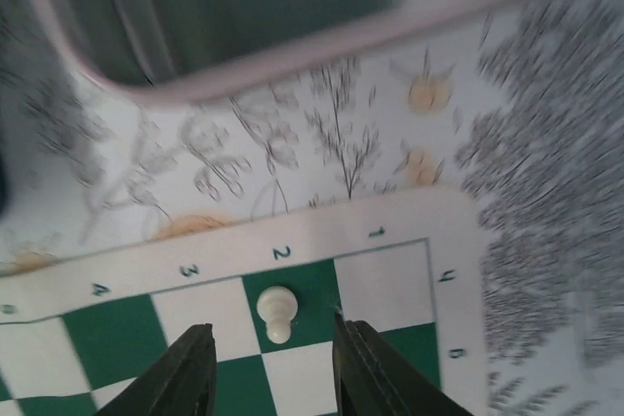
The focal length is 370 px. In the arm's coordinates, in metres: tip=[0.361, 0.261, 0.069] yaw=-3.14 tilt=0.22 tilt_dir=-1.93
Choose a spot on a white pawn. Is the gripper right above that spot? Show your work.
White pawn: pixel (278, 313)
Where the gripper would land: (272, 266)
Gap right in the picture ≈ 0.002 m
Gap up in the picture ≈ -0.015 m
Picture right, in the arm's axes = (cos(yaw), sin(yaw)) = (cos(-3.14), sin(-3.14)) = (-1.000, -0.002)
Picture up, in the arm's axes = (-sin(yaw), cos(yaw)) = (0.002, -1.000)
Move = gap right × picture right + gap up × picture up = 0.002 × (-1.000, -0.002) + (-0.015) × (0.002, -1.000) = (-0.002, 0.015) m
Goal = tip + move = (0.361, 0.261) + (-0.002, 0.015) = (0.359, 0.276) m
Distance to move = √((-0.002)² + 0.015²) = 0.015 m
Lined up (within 0.02 m)? 0.015 < 0.02, so yes
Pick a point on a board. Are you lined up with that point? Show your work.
Board: pixel (191, 271)
Where the gripper would land: (272, 266)
Gap right in the picture ≈ -0.032 m
Gap up in the picture ≈ -0.001 m
Picture right, in the arm's axes = (cos(yaw), sin(yaw)) = (cos(-3.14), sin(-3.14)) = (-1.000, -0.002)
Picture up, in the arm's axes = (-sin(yaw), cos(yaw)) = (0.002, -1.000)
Move = gap right × picture right + gap up × picture up = -0.032 × (-1.000, -0.002) + (-0.001) × (0.002, -1.000) = (0.032, 0.001) m
Goal = tip + move = (0.361, 0.261) + (0.032, 0.001) = (0.393, 0.262) m
Distance to move = √(0.032² + 0.001²) = 0.032 m
Lined up (within 0.02 m)? 0.032 ≥ 0.02, so no
